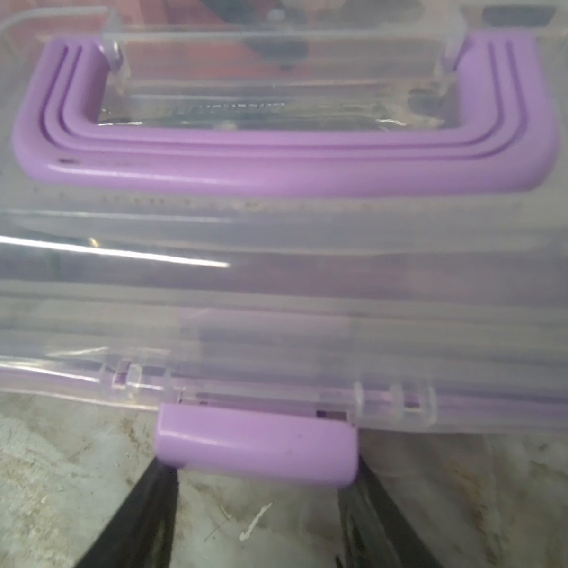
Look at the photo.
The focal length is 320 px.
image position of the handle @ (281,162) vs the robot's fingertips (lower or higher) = Higher.
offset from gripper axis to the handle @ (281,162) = Right by 0 centimeters, then up by 8 centimeters.
